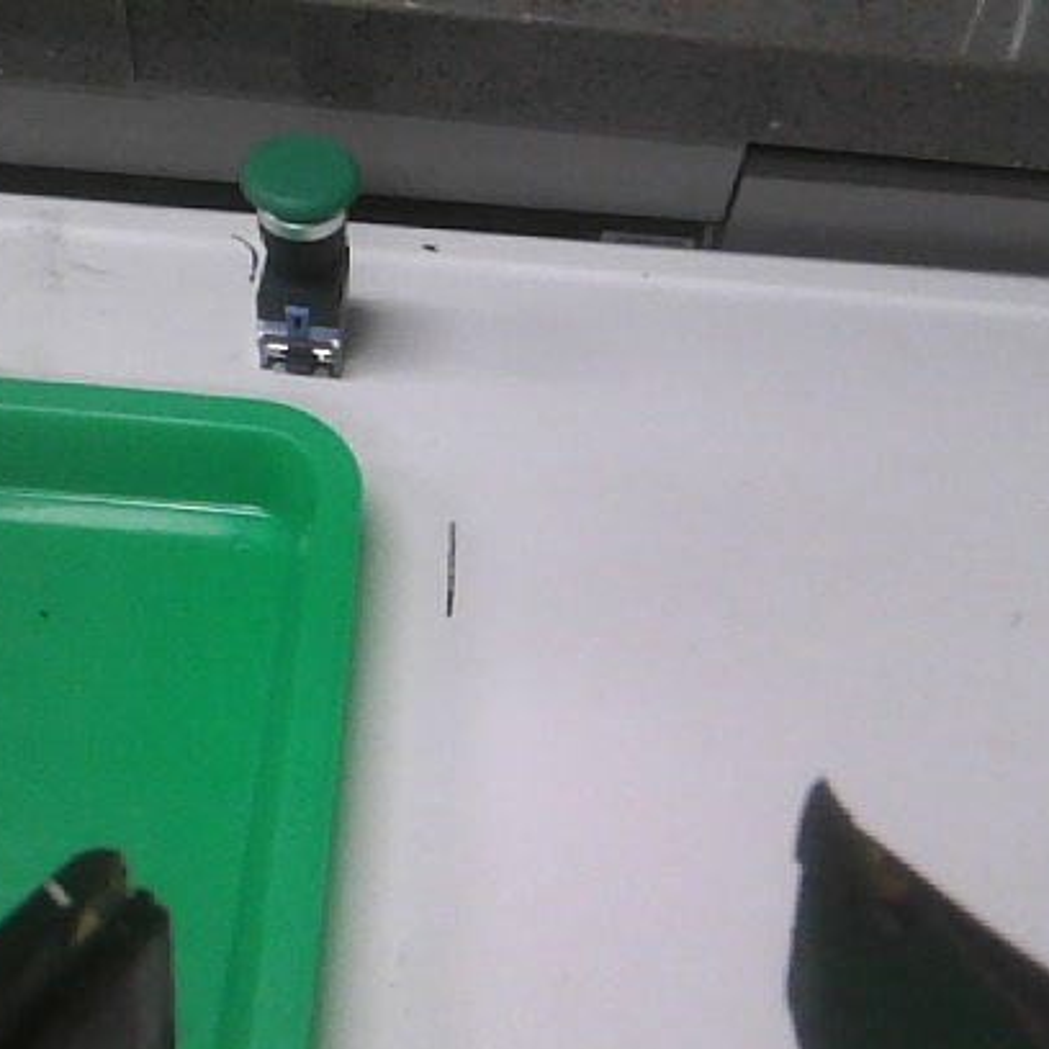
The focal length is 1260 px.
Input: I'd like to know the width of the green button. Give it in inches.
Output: For the green button, the width is 1.5 inches.
